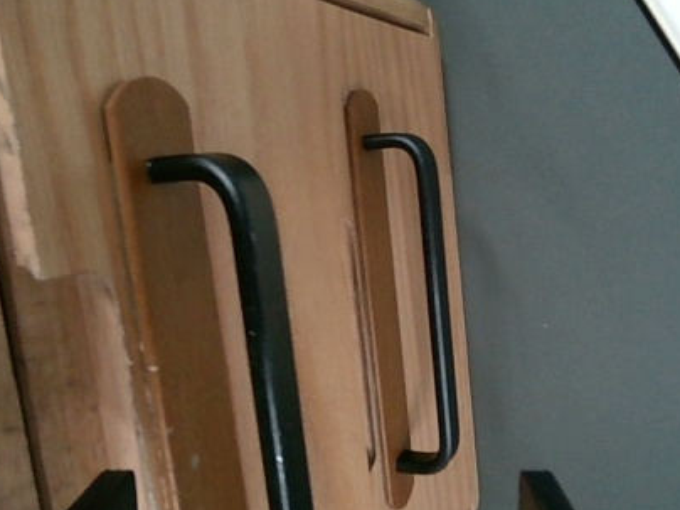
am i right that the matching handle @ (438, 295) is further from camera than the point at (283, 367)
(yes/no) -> Yes
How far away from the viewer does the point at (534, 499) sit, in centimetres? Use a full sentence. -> In this image, the depth of the point at (534, 499) is roughly 12.2cm.
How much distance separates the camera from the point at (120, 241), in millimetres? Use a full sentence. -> The camera is separated from the point at (120, 241) by 170mm.
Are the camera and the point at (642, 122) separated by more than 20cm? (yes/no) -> Yes
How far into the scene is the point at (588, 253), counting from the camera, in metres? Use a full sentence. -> In camera coordinates, the point at (588, 253) has a depth of 0.395m.
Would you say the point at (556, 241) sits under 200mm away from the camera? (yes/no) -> No
